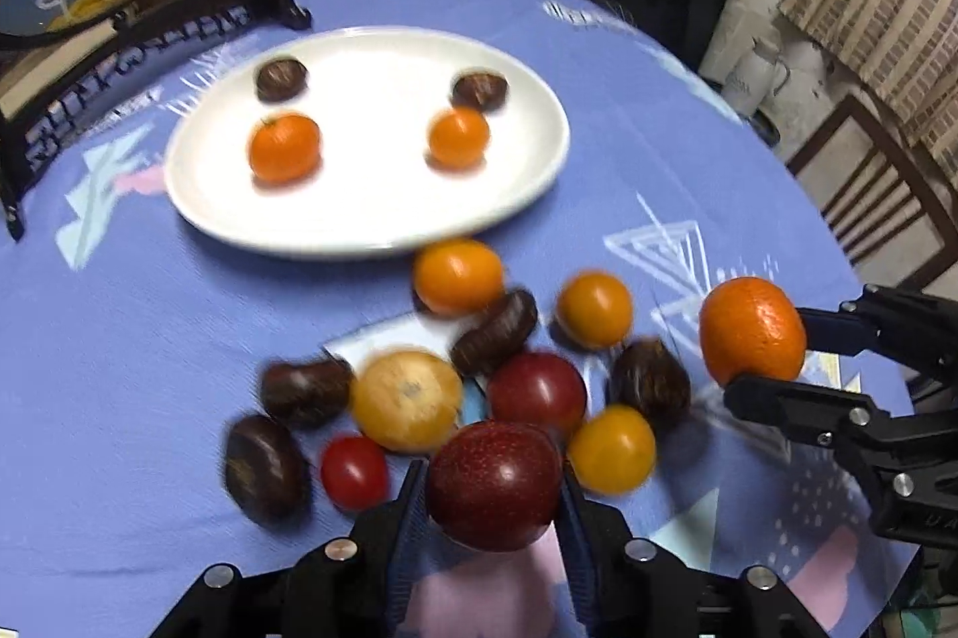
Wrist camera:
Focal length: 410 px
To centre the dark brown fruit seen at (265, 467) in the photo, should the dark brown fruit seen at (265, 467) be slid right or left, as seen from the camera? right
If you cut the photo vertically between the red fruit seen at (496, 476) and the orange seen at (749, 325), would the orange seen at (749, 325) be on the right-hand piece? yes
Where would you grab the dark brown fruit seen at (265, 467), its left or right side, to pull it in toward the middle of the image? right
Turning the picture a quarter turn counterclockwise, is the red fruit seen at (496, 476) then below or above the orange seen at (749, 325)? below
